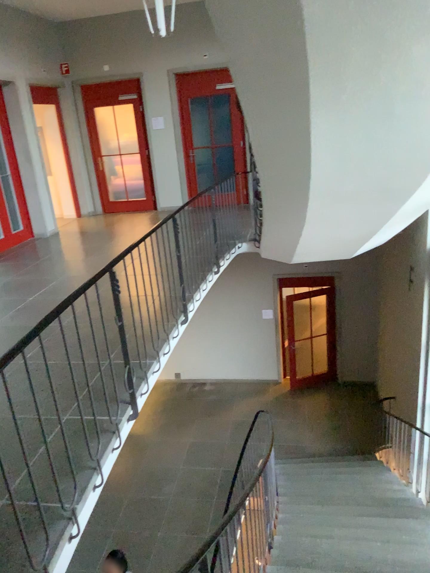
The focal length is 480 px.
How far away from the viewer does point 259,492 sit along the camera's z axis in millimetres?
3076

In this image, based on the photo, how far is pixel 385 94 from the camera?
219 centimetres

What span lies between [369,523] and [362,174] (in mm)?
3394

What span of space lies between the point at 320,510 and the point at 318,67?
4.34 meters

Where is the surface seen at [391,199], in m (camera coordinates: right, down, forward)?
(1.35, -0.62, 3.62)

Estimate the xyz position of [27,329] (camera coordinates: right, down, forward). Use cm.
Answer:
(-168, 44, 426)

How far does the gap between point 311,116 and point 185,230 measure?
2.14 m

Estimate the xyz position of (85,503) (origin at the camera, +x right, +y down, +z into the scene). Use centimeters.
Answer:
(-62, 107, 228)

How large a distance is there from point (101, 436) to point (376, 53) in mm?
2387

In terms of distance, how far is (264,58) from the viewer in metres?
2.05

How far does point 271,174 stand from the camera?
3.38 m

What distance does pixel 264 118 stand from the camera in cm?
257

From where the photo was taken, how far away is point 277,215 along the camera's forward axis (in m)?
4.29

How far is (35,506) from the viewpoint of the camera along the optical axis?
7.22ft

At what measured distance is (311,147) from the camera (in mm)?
2742

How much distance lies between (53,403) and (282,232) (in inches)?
131

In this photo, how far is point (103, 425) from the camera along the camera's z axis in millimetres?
2828
